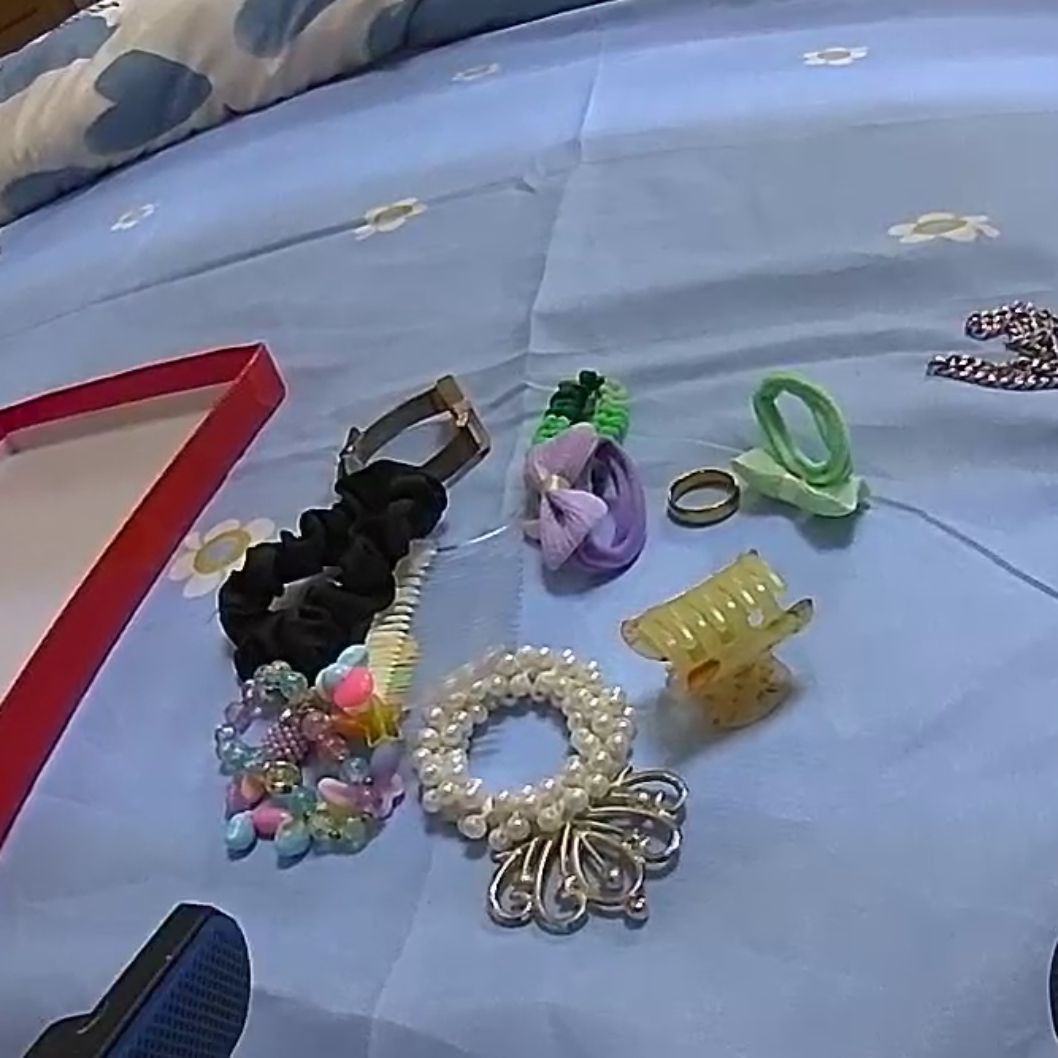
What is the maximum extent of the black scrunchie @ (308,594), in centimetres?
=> 8.5 cm
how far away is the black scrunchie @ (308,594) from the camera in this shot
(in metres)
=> 0.288 m
